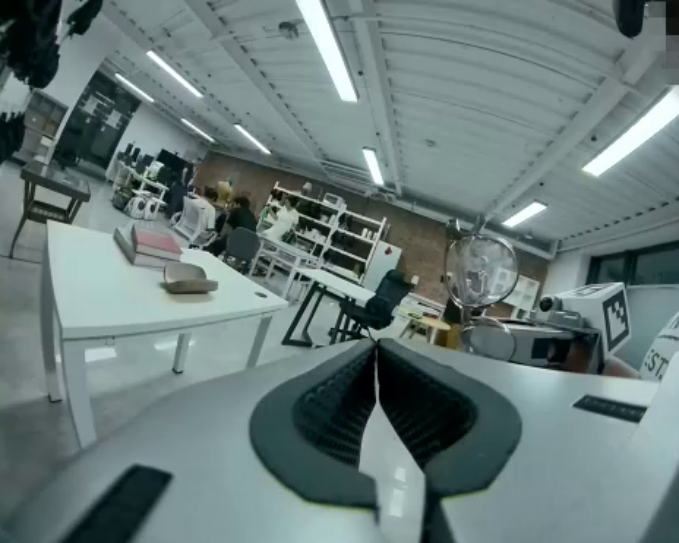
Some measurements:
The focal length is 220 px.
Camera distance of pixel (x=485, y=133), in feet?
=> 6.1
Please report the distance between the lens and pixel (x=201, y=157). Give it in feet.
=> 16.3
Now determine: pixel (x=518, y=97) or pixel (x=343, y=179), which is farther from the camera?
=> pixel (x=343, y=179)
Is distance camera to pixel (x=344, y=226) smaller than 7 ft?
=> no
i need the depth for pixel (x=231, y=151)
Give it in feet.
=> 16.0
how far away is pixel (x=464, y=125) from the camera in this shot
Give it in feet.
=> 6.2
